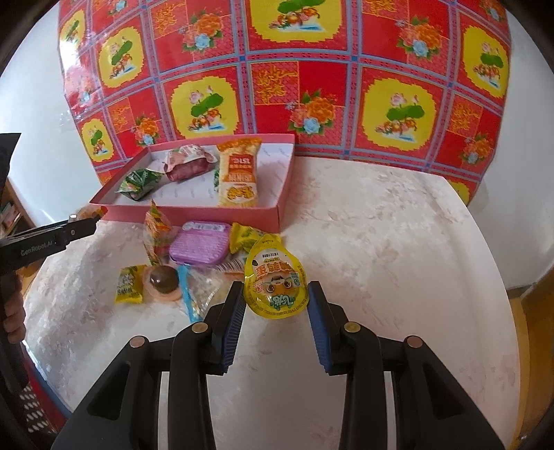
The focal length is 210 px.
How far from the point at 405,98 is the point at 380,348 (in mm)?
302

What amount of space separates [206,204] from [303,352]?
0.604ft

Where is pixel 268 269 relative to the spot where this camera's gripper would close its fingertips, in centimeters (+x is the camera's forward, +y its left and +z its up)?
(-1.7, 0.6, 1.7)

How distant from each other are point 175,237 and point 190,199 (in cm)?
7.9

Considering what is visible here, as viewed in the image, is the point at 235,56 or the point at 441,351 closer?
the point at 441,351

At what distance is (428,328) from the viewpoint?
0.12 metres

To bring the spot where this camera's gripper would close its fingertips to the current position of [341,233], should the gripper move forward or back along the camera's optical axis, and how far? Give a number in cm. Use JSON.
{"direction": "forward", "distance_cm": 6.5}

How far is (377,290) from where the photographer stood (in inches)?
5.91

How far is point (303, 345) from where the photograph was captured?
127 millimetres

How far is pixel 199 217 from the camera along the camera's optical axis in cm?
19.2

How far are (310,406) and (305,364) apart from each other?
0.03 meters

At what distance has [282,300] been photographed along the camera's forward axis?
102 millimetres

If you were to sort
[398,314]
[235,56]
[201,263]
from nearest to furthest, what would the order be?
[398,314], [201,263], [235,56]

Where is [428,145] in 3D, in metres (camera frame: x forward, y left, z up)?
(0.249, -0.235, 0.134)

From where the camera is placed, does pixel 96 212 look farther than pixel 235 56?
No

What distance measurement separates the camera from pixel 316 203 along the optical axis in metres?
0.23

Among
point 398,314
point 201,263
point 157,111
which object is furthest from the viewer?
point 157,111

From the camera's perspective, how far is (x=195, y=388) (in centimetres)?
4.4

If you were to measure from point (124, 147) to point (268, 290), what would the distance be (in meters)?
0.43

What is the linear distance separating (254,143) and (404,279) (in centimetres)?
20.6

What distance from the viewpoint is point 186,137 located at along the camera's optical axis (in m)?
0.31

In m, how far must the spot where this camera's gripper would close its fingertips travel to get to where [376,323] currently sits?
0.08

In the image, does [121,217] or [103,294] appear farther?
[121,217]

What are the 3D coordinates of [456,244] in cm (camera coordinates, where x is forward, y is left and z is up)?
(16.8, -19.0, -1.4)

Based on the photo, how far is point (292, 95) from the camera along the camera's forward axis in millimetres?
247

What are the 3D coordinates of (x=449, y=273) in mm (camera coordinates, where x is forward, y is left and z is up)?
(148, -161, -39)

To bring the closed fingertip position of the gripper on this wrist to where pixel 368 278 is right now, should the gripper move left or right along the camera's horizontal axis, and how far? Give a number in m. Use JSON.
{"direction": "right", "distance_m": 0.073}
